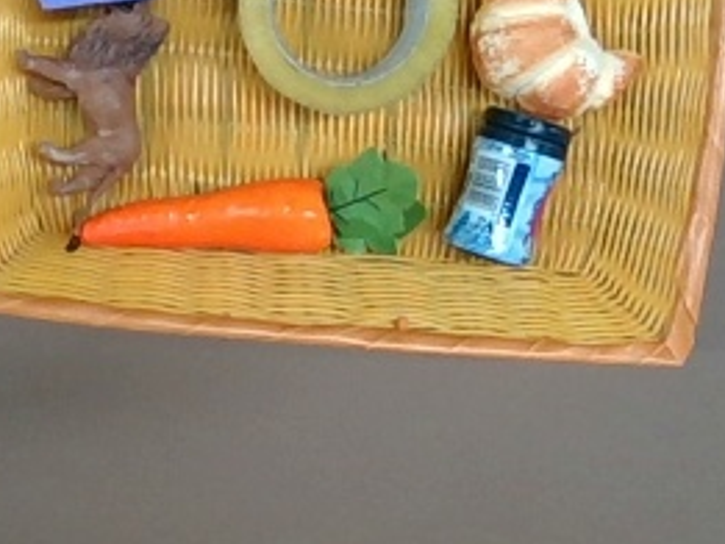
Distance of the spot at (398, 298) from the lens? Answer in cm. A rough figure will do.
About 58 cm from the camera.
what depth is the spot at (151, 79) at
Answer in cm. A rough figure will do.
Somewhere near 58 cm.
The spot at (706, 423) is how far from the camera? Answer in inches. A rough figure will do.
Close to 26 in.
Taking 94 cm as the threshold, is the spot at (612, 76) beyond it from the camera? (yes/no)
No.
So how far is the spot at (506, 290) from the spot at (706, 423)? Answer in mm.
Close to 156 mm.
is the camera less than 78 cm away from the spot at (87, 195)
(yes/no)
Yes.
